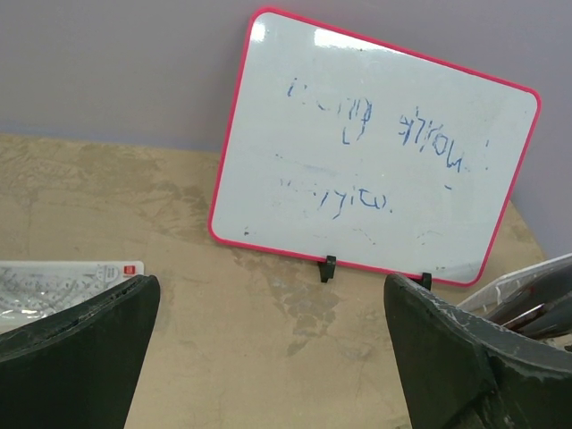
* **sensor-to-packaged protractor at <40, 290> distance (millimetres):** 424
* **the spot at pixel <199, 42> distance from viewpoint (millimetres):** 486
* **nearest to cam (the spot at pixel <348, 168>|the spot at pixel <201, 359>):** spot at pixel <201, 359>
